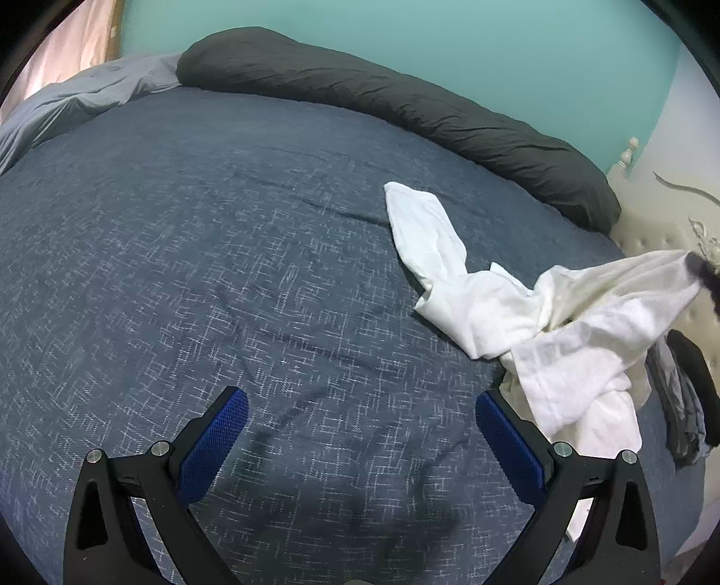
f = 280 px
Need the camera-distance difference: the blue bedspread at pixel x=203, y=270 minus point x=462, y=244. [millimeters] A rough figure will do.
-157
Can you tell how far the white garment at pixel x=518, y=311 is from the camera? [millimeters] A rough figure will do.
259
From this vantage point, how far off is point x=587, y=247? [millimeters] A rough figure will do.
676
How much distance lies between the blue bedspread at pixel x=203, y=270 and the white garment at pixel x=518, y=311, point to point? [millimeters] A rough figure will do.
310
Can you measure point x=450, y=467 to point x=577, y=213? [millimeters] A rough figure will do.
1070
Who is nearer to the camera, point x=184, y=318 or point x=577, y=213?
point x=184, y=318
